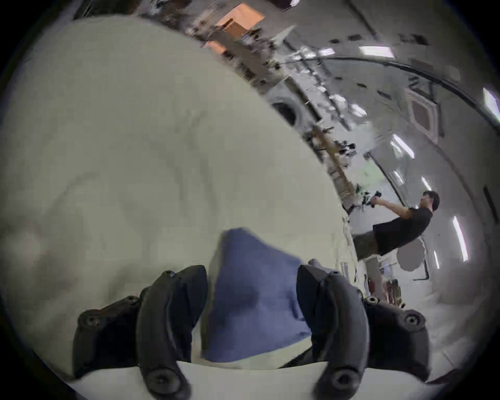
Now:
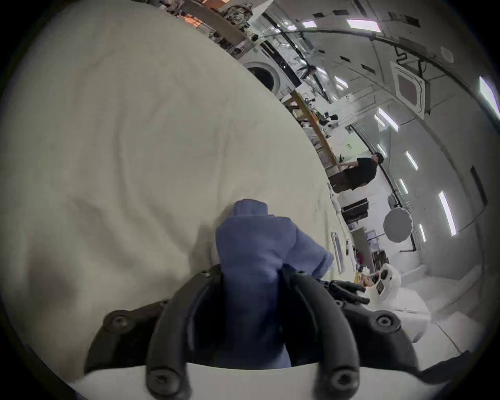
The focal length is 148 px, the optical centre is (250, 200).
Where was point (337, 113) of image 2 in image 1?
[355, 141]
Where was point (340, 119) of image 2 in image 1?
[358, 147]
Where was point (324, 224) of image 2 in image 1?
[335, 255]
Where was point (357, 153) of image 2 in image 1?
[374, 181]
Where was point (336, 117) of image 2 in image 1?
[354, 146]
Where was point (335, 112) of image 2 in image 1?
[353, 140]
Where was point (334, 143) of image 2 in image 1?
[352, 173]
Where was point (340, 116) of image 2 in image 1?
[358, 144]
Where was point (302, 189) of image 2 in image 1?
[319, 227]
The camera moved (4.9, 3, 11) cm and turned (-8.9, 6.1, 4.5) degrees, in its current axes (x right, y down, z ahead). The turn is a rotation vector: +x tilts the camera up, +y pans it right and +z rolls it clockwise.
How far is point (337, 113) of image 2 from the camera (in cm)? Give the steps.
Same point in image 1: (355, 141)
Lens distortion: too large to triangulate
Depth ≈ 515.1 cm
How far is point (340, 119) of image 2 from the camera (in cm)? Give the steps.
Same point in image 1: (358, 147)
Lens distortion: too large to triangulate
Depth ≈ 531.9 cm
